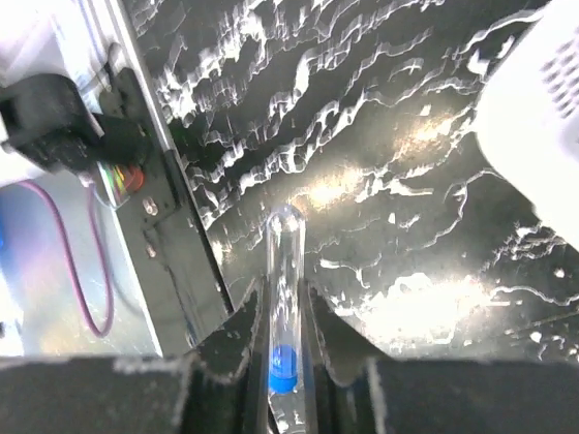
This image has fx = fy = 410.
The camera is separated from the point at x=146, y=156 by 48.6 cm.
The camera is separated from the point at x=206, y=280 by 45.0 cm.
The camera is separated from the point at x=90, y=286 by 56.6 cm.
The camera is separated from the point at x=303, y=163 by 38.7 cm.
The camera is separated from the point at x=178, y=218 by 47.1 cm.
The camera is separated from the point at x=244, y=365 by 7.8 cm.
